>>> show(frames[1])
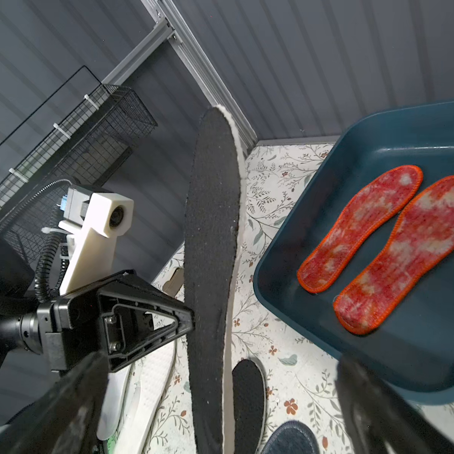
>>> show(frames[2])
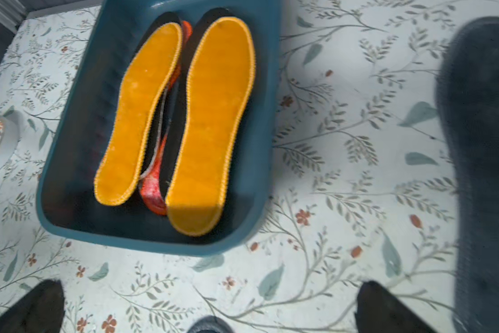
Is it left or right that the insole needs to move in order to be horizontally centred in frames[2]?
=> right
